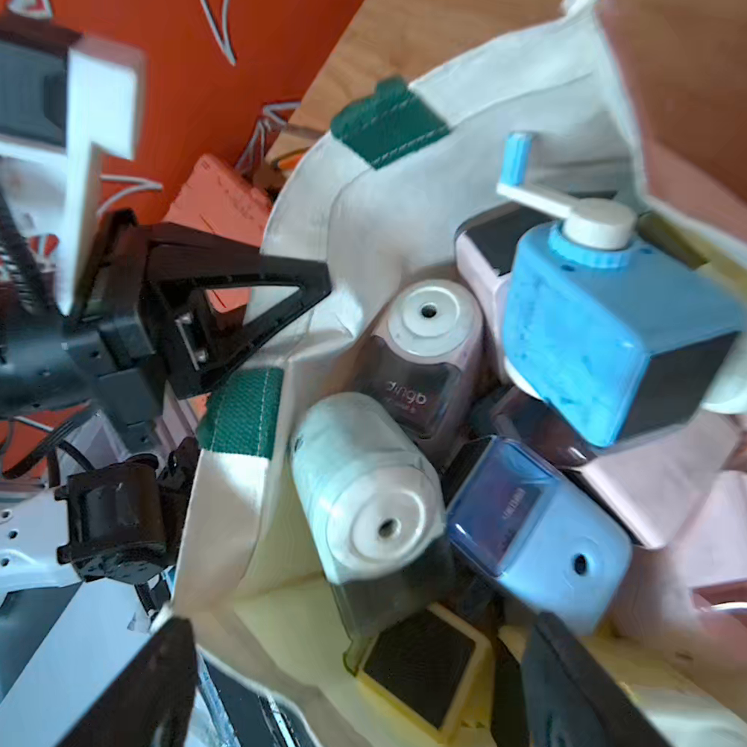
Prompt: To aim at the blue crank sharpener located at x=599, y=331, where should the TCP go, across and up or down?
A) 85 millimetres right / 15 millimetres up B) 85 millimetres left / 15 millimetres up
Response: A)

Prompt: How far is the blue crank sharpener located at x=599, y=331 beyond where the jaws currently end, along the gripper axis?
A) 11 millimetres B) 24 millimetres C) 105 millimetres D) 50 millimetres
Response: C)

